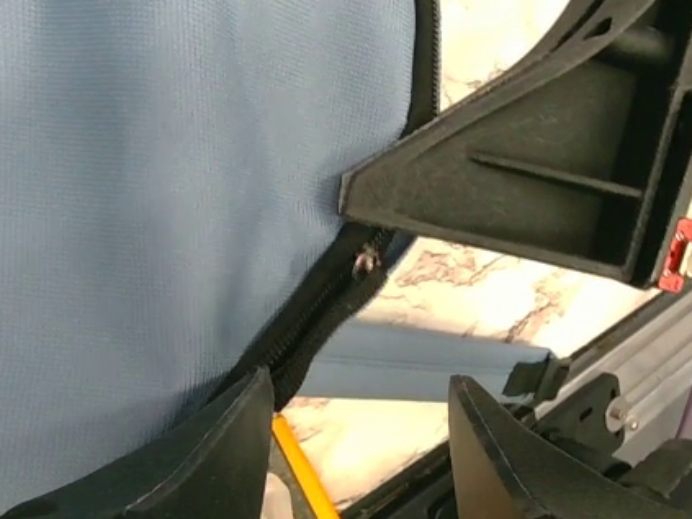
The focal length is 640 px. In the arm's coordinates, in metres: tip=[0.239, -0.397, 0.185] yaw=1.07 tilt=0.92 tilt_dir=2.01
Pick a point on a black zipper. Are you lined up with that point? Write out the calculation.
Black zipper: pixel (347, 275)
Spot straight below the gripper: (284, 358)
Gap right in the picture ≈ 0.016 m
Gap up in the picture ≈ 0.023 m
Picture right, in the arm's axes = (cos(yaw), sin(yaw)) = (cos(1.07), sin(1.07)) = (0.480, 0.877)
Picture up, in the arm's axes = (-sin(yaw), cos(yaw)) = (-0.877, 0.480)
Move = gap right × picture right + gap up × picture up = 0.016 × (0.480, 0.877) + 0.023 × (-0.877, 0.480) = (-0.012, 0.025) m
New position = tip + move = (0.239, -0.397) + (-0.012, 0.025) = (0.227, -0.372) m
Distance to move = √((-0.012)² + 0.025²) = 0.028 m
Lined up (within 0.02 m)? 0.028 ≥ 0.02, so no
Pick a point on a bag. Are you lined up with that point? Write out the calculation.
Bag: pixel (118, 102)
Spot straight below the gripper: (284, 358)
Gap right in the picture ≈ -0.031 m
Gap up in the picture ≈ 0.070 m
Picture right, in the arm's axes = (cos(yaw), sin(yaw)) = (cos(1.07), sin(1.07)) = (0.480, 0.877)
Picture up, in the arm's axes = (-sin(yaw), cos(yaw)) = (-0.877, 0.480)
Move = gap right × picture right + gap up × picture up = -0.031 × (0.480, 0.877) + 0.070 × (-0.877, 0.480) = (-0.076, 0.006) m
New position = tip + move = (0.239, -0.397) + (-0.076, 0.006) = (0.163, -0.391) m
Distance to move = √((-0.076)² + 0.006²) = 0.076 m
Lined up (within 0.02 m)? 0.076 ≥ 0.02, so no
